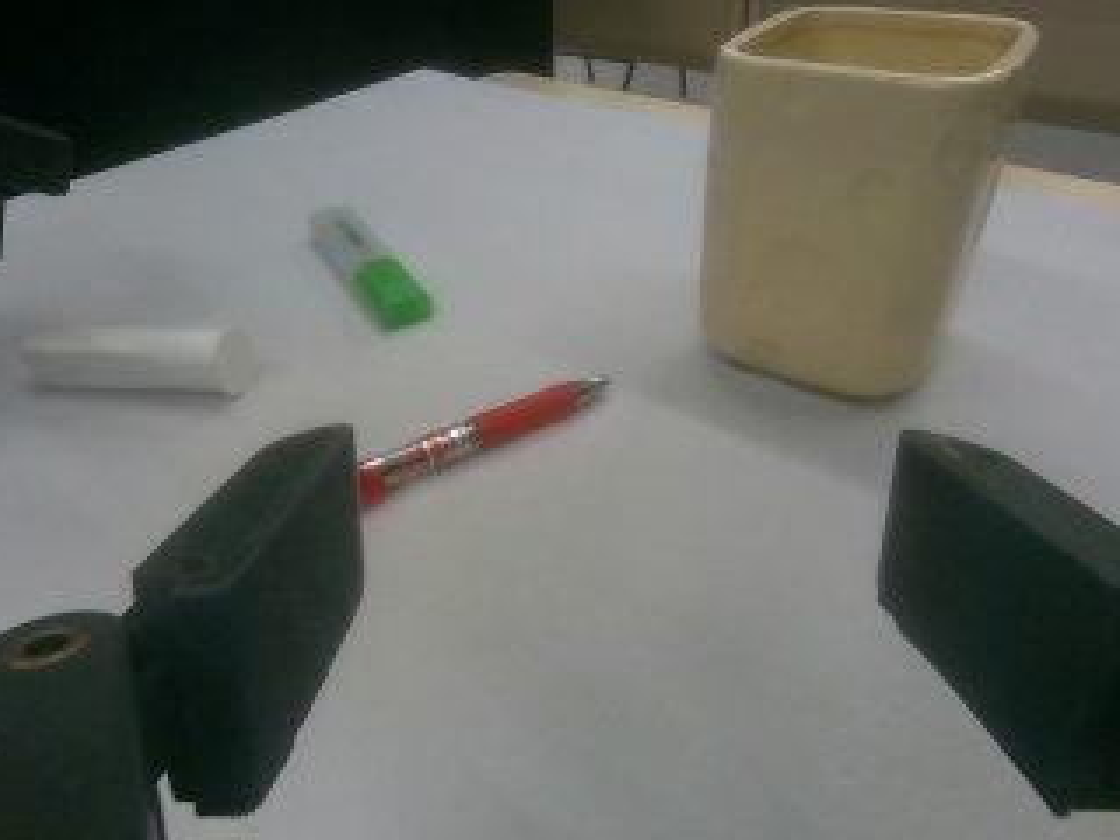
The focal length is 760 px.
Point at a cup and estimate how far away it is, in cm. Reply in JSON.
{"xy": [866, 96], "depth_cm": 21.2}
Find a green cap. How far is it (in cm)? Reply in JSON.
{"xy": [400, 306], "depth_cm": 32.6}
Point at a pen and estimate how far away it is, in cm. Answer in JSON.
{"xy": [453, 446], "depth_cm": 25.5}
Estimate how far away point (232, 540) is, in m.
0.07
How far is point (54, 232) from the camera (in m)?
0.43
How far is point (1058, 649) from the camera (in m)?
0.07
